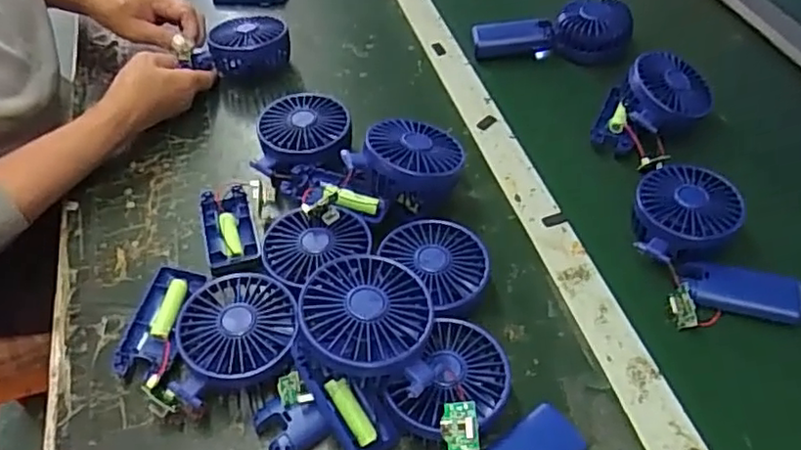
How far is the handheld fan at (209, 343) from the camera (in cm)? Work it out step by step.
Endpoints: (123, 338), (294, 338)
Real size ≈ 12.9 cm
Size in the image = 294 − 123 = 171 px
Focal length ≈ 640 px
Distance from the camera = focal length × real size ÷ size in the image = 640 × 12.9 ÷ 171 = 48.3 cm
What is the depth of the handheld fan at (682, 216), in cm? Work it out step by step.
Endpoints: (632, 211), (746, 211)
Real size ≈ 10.0 cm
Size in the image = 746 − 632 = 114 px
Distance from the camera = focal length × real size ÷ size in the image = 640 × 10.0 ÷ 114 = 56.1 cm
